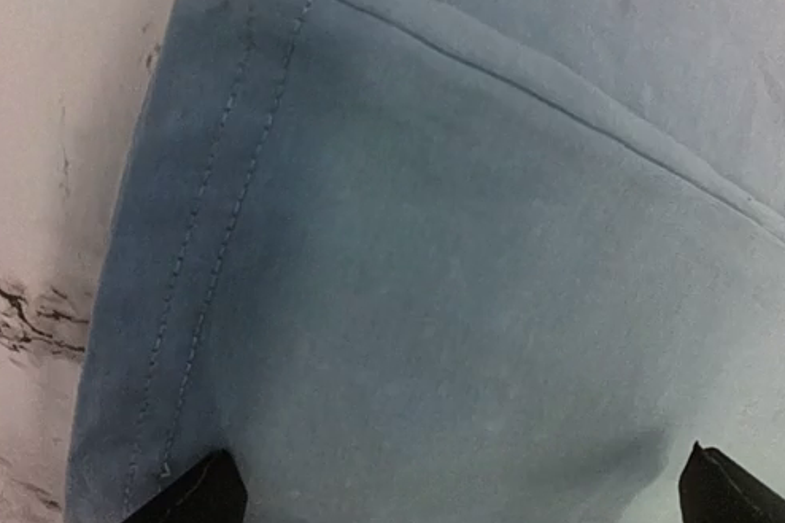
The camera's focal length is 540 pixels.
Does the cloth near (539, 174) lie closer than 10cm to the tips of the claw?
yes
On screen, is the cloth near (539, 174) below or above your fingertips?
above
